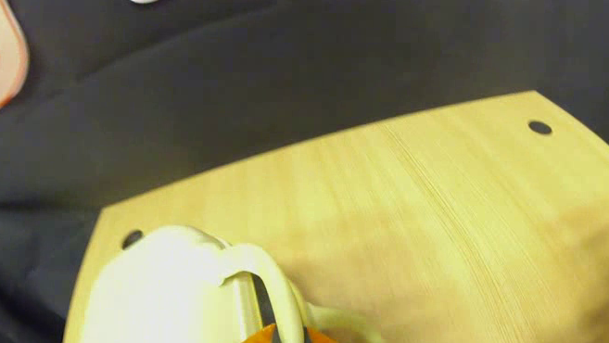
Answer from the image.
1. camera-to-surface at 314,298 minus camera-to-surface at 417,318 (metres)?
About 0.067 m.
2. From this vantage point, how far off is the surface at 74,327 (metres)?
About 0.383 m.
3. Range to the surface at 507,293 (metres)?
About 0.288 m.
4. What's the camera's distance to the surface at 534,301 (metres)?
About 0.258 m.
5. farther from camera: the surface at 288,11 than the surface at 288,200? Answer yes or no.
No.
6. What's the straight distance from the surface at 534,301 over to the surface at 417,318 (metres)?
About 0.165 m.
7. From the surface at 288,11, how far is the surface at 314,298 (metres)?
About 0.456 m.
8. Distance of the surface at 288,200 relative to the surface at 507,293 (metres)?
About 0.391 m.
